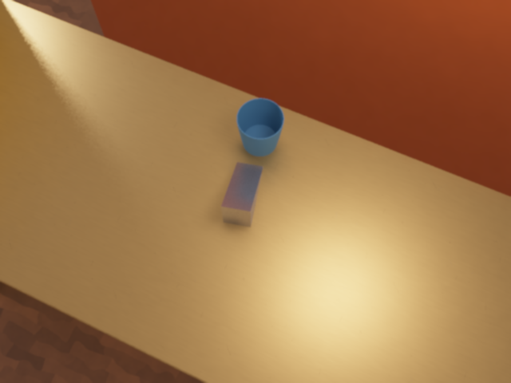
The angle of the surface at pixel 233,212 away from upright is 1 degree.
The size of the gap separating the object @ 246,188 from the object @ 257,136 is 2 cm.
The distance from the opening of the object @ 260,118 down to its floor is 8 cm.
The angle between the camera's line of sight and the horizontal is 66 degrees.
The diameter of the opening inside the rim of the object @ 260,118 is 9 cm.
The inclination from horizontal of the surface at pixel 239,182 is 31 degrees.
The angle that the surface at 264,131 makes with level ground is 0 degrees.
